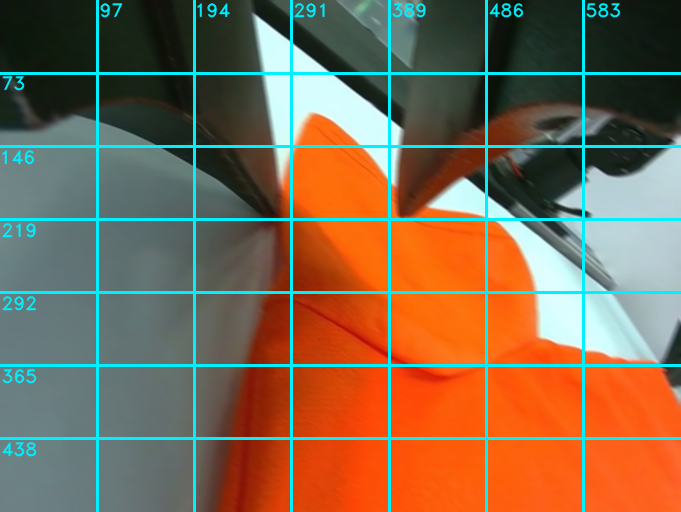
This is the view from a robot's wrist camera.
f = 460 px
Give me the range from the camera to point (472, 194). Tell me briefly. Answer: I'd say 387 mm.
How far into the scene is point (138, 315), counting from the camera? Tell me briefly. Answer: Approximately 110 mm.
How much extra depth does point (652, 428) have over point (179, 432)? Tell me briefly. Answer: My estimate is 253 mm.
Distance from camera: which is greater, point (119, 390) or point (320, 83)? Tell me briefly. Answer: Point (320, 83) lies farther out.
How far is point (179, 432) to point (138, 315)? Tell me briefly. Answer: About 30 mm apart.
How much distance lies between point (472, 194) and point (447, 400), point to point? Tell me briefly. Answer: Around 250 mm, point to point.
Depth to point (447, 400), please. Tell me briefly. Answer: Approximately 175 mm.
